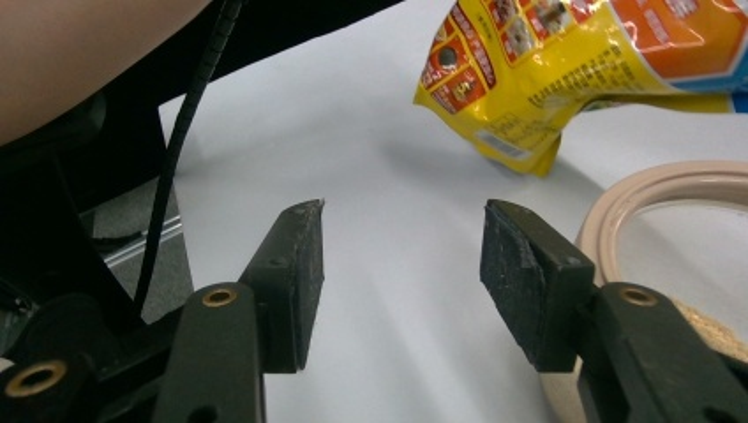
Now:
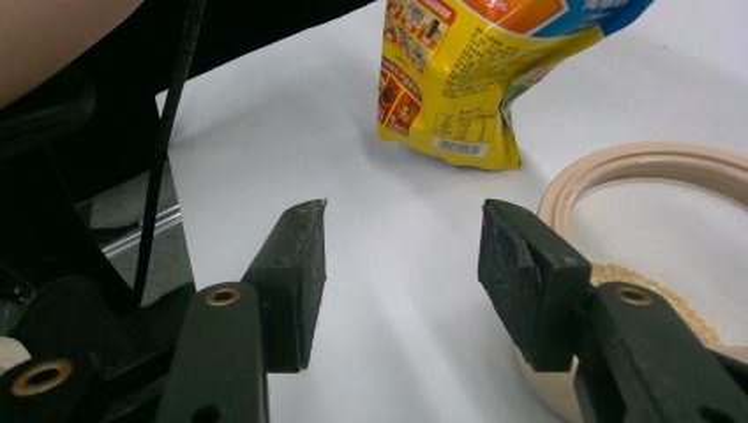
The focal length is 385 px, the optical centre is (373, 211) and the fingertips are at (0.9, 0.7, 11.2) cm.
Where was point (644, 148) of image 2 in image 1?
[708, 167]
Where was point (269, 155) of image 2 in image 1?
[276, 166]
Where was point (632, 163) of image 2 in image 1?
[693, 182]
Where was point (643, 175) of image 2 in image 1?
[704, 197]
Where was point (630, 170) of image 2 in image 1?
[691, 190]
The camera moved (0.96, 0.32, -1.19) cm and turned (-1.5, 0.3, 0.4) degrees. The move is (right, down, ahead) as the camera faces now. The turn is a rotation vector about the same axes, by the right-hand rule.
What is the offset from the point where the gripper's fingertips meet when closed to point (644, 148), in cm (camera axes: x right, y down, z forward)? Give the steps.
Match in image 1: (708, 167)
Lens distortion: small
With the camera's turn undone = (708, 167) rotated by (1.5, -0.3, -0.4) degrees = (705, 155)
Disparity in x = 705 − 644 = 61 px
Pixels from centre = 705 − 373 = 332 px
Depth = (focal length × move right − pixels from centre × move ahead) / disparity = (385 × 0.96 − 332 × (-1.19)) / 61 = (369.6 − (-395.08)) / 61 = 764.68 / 61 = 12.5 cm
Right of the camera = (x − centre x) × depth / focal length = (644 − 373) × 12.5 / 385 = 8.8 cm
Down from the camera = (y − centre y) × depth / focal length = (148 − 211) × 12.5 / 385 = -2.0 cm
From the fingertips = (right, down, depth) − fingertips = (8.8, -2.0, 12.5) − (0.9, 0.7, 11.2) = (7.9, -2.7, 1.3) cm
If I closed now, would that point be between the fingertips? no
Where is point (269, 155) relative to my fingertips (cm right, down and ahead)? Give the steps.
Match in image 1: (276, 166)
Lens distortion: small
With the camera's turn undone = (276, 166) rotated by (1.5, -0.3, -0.4) degrees = (273, 156)
Disparity in x = 273 − 269 = 4 px, too small to triangulate
Depth ≈ 30.9 cm
Right of the camera = (x − centre x) × depth / focal length = (269 − 373) × 30.9 / 385 = -8.3 cm
Down from the camera = (y − centre y) × depth / focal length = (155 − 211) × 30.9 / 385 = -4.5 cm
From the fingertips = (right, down, depth) − fingertips = (-8.3, -4.5, 30.9) − (0.9, 0.7, 11.2) = (-9.2, -5.2, 19.7) cm
If I closed now, would that point be between the fingertips? no
